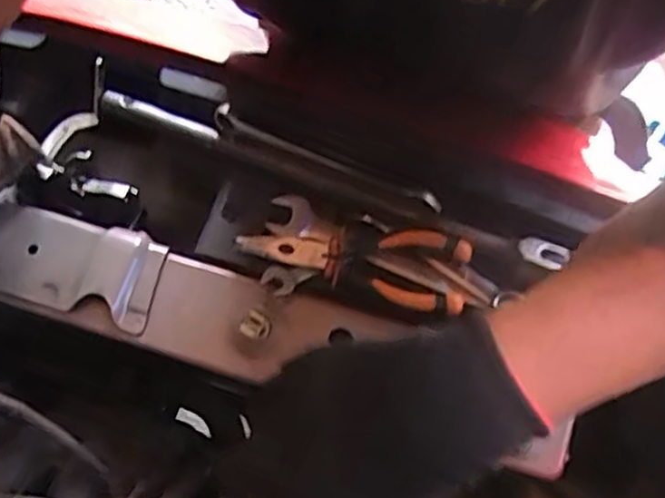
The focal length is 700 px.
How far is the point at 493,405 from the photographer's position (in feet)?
0.902

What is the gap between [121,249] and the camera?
49.0cm

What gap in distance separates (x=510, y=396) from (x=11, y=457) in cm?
41.2

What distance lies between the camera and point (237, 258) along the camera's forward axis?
48.8 centimetres

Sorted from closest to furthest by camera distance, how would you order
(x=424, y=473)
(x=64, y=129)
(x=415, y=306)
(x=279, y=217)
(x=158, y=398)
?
1. (x=424, y=473)
2. (x=415, y=306)
3. (x=279, y=217)
4. (x=64, y=129)
5. (x=158, y=398)

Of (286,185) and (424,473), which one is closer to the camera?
(424,473)

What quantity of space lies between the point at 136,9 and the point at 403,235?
1.384m

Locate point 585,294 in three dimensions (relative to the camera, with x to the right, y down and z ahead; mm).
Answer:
(103, 19, 289)

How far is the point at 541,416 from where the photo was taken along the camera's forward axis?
0.274m

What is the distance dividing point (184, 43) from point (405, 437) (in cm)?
155.6

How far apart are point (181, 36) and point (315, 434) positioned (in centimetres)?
153.7

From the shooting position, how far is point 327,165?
1.638ft

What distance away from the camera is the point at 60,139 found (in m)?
0.543

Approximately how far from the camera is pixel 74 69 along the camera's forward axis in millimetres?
579

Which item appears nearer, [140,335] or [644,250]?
[644,250]

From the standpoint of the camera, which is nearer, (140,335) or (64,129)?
(140,335)

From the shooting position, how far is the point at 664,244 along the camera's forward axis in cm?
30.2

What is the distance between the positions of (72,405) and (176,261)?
1.004 feet

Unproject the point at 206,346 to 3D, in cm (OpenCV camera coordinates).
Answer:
(-8.4, 6.5, 46.2)

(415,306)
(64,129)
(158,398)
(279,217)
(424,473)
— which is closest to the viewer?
(424,473)

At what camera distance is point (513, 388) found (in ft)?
0.899

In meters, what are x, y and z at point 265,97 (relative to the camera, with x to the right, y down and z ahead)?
(-0.048, -0.108, 0.506)

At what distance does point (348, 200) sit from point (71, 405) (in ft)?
1.297
